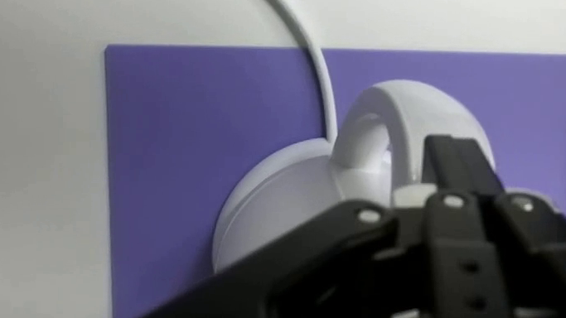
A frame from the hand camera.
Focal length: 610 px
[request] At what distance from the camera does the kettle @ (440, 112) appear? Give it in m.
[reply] ~0.207 m.
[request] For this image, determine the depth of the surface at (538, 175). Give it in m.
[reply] ~0.374 m.
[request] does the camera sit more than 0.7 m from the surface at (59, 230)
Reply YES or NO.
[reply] NO.
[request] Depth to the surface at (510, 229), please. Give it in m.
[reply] ~0.117 m.
